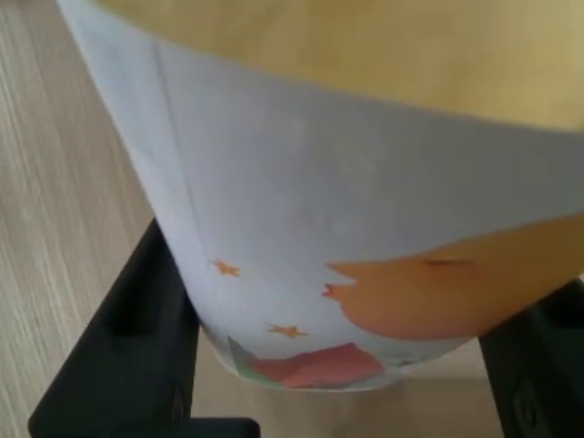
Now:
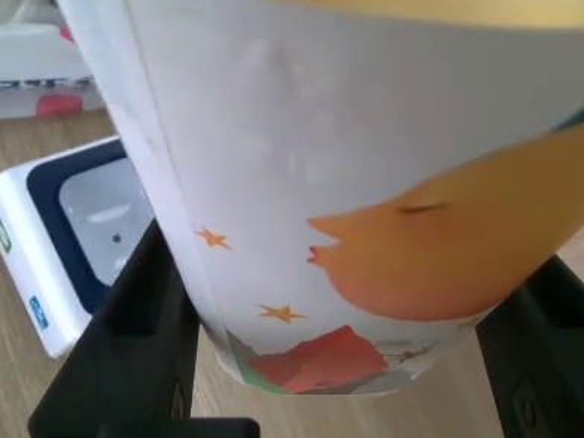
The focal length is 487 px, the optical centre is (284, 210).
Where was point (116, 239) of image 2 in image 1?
out of view
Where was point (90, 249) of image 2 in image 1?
out of view
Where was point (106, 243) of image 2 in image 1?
out of view
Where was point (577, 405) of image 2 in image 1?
on the gripper
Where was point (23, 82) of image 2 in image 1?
out of view
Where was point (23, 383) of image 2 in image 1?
out of view
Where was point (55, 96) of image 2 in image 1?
out of view
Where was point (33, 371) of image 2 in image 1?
out of view
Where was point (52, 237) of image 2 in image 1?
out of view
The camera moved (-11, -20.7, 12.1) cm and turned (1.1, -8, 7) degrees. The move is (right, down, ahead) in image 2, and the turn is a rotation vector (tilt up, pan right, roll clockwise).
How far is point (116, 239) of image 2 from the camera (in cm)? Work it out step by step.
Same point in image 1: out of view, so can't triangulate
Estimated depth ≈ 24.6 cm
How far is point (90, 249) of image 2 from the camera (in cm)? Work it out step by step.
Same point in image 1: out of view, so can't triangulate
Estimated depth ≈ 23.8 cm
